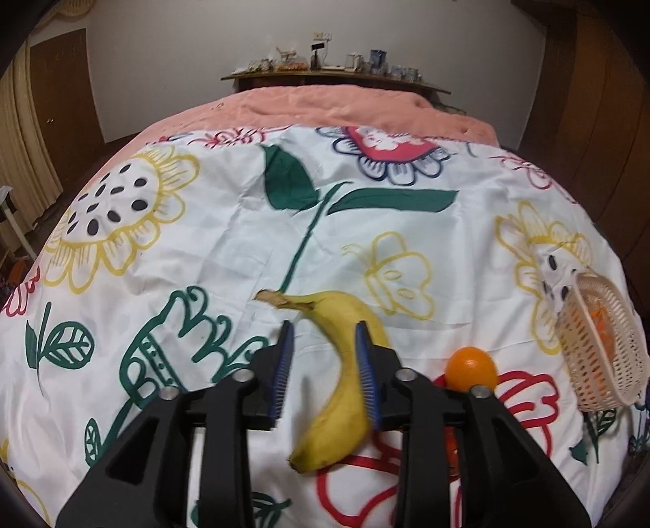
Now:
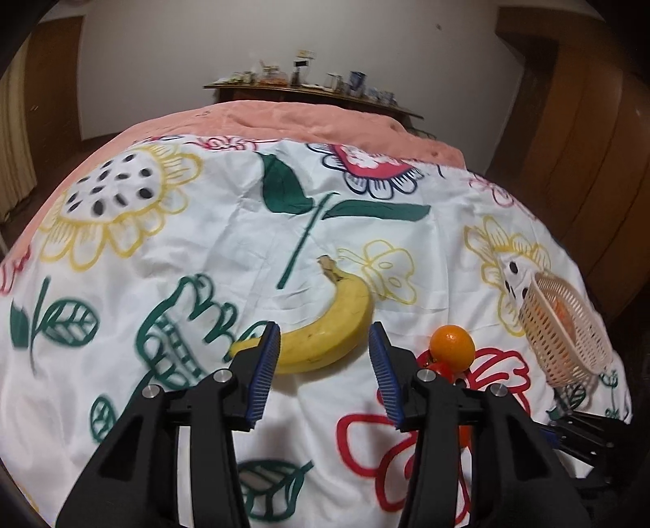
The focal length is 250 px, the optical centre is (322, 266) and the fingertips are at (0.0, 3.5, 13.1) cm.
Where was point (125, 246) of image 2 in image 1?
[118, 264]
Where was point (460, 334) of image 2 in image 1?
[481, 357]
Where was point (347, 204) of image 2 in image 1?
[358, 194]
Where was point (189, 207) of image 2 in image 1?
[186, 213]
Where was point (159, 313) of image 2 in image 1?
[146, 333]
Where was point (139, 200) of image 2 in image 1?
[133, 213]
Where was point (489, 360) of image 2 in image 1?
[514, 387]
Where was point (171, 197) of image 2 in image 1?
[167, 205]
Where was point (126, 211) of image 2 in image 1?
[119, 227]
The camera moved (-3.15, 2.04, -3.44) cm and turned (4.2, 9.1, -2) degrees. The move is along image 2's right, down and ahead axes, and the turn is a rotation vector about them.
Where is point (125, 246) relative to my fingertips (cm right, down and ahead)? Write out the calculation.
Same point in image 1: (118, 264)
Lens distortion: too large to triangulate
Estimated depth ≈ 17.4 cm
Right of the camera ≈ -17.9 cm
Down from the camera ≈ -1.7 cm
Offset = (right, down, depth) − fingertips = (-17.9, -1.7, 17.4) − (0.0, 3.5, 13.1) = (-17.9, -5.2, 4.3) cm
Between the fingers? no
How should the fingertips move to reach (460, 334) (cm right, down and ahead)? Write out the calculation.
Same point in image 1: (481, 357)
Lens distortion: too large to triangulate
Estimated depth ≈ 18.1 cm
Right of the camera ≈ 11.6 cm
Down from the camera ≈ 5.8 cm
Offset = (right, down, depth) − fingertips = (11.6, 5.8, 18.1) − (0.0, 3.5, 13.1) = (11.6, 2.3, 5.0) cm
Between the fingers? no
